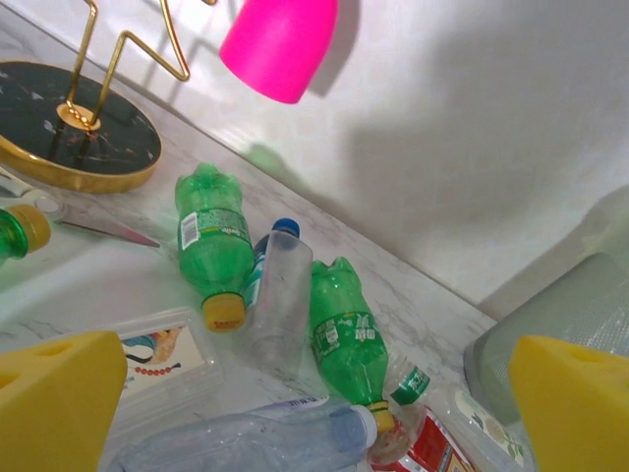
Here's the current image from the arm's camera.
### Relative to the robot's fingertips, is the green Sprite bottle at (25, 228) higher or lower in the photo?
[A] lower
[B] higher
[B] higher

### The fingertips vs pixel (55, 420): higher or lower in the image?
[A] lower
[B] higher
[B] higher

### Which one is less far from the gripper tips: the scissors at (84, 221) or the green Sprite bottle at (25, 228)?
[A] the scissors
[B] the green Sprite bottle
[B] the green Sprite bottle

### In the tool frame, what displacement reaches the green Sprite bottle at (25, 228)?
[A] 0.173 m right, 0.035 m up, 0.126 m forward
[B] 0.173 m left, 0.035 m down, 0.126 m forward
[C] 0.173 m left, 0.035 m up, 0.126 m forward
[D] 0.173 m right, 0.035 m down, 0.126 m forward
[B] 0.173 m left, 0.035 m down, 0.126 m forward

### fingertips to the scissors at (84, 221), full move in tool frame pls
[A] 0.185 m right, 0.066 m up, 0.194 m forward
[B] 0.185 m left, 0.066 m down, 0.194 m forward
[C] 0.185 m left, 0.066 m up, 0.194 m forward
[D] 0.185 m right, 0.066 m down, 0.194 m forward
[B] 0.185 m left, 0.066 m down, 0.194 m forward

